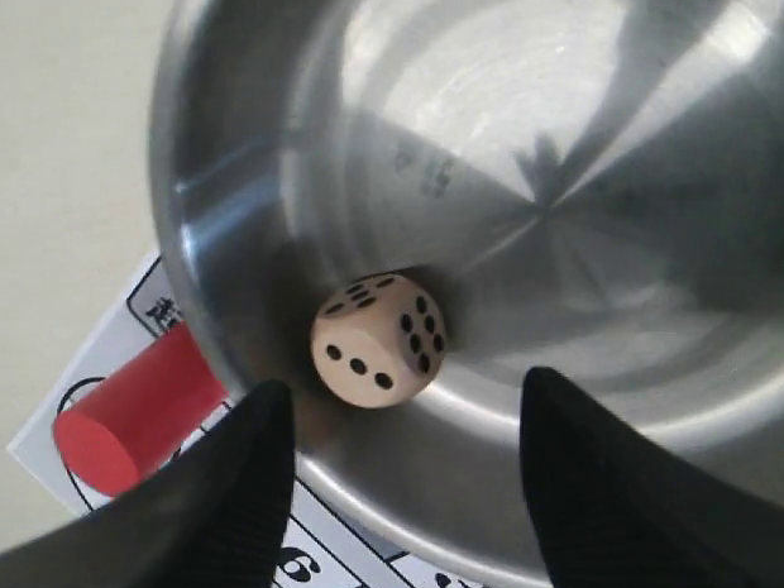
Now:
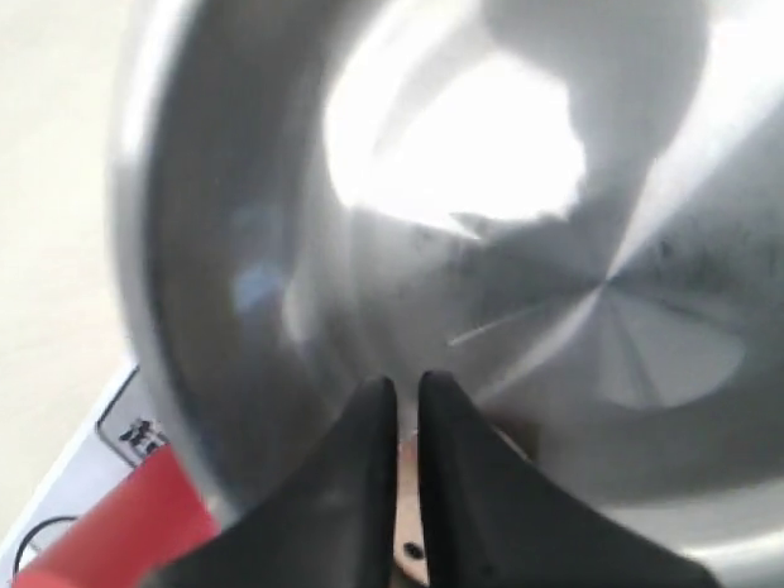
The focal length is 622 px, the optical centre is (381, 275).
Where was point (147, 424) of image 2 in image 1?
[169, 303]
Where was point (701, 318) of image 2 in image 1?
[624, 245]
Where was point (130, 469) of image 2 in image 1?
[154, 339]
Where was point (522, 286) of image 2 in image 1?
[483, 208]
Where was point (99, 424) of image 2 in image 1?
[128, 300]
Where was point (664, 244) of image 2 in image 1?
[599, 182]
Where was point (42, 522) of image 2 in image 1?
[79, 382]
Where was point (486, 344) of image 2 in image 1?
[451, 255]
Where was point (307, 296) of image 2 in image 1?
[305, 204]
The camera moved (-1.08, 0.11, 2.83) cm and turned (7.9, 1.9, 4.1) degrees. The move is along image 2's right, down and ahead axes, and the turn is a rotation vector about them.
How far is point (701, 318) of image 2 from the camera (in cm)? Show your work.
Match in image 1: (624, 245)
Lens distortion: small
Corrected for the turn = (624, 245) rotated by (-7.9, -1.9, -4.1) degrees = (601, 314)
Shift in x = 601 - 701 = -100 px
Pixels from centre = 601 - 381 = 220 px
Depth = (focal length * move right - pixels from centre * move ahead) / shift = (622 * (-1.08) - 220 * 2.83) / (-100) = (-671.76 - 622.6) / (-100) = -1294.36 / (-100) = 12.9 cm
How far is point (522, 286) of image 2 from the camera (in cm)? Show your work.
Match in image 1: (483, 208)
Lens distortion: small
Corrected for the turn = (483, 208) rotated by (-7.9, -1.9, -4.1) degrees = (459, 288)
Shift in x = 459 - 522 = -63 px
Pixels from centre = 459 - 381 = 78 px
Depth = (focal length * move right - pixels from centre * move ahead) / shift = (622 * (-1.08) - 78 * 2.83) / (-63) = (-671.76 - 220.74) / (-63) = -892.5 / (-63) = 14.2 cm
